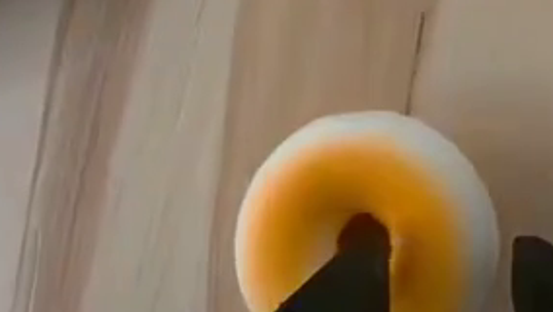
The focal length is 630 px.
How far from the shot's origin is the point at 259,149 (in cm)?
13.8

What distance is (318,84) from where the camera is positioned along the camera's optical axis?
133 millimetres

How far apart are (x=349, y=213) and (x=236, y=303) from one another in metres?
0.04

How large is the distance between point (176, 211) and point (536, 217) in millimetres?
77

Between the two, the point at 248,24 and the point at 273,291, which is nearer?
the point at 273,291

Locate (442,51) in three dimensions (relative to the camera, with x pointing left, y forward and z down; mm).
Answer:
(-33, 123, -21)

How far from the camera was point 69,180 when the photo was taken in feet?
0.51

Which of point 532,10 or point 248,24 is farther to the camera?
point 248,24

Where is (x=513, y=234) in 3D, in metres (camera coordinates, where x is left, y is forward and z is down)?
(-0.047, 0.119, 0.016)

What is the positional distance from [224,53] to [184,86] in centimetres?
1.2

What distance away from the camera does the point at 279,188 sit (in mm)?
115

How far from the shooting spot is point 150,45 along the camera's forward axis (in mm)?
147

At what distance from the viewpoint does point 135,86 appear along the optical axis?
14.8cm

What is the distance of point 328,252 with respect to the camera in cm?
11.6

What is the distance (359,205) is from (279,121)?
0.03 m

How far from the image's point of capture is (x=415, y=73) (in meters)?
0.12

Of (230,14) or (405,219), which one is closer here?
(405,219)

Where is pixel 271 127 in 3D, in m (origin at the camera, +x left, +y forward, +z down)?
(0.000, 0.137, -0.006)

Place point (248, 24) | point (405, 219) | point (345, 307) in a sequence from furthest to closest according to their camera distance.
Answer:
point (248, 24), point (405, 219), point (345, 307)

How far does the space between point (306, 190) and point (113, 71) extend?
6.0 cm

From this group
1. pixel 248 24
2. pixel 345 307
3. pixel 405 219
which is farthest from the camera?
pixel 248 24

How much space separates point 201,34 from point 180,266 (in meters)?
0.05

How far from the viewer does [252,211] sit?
0.12 metres
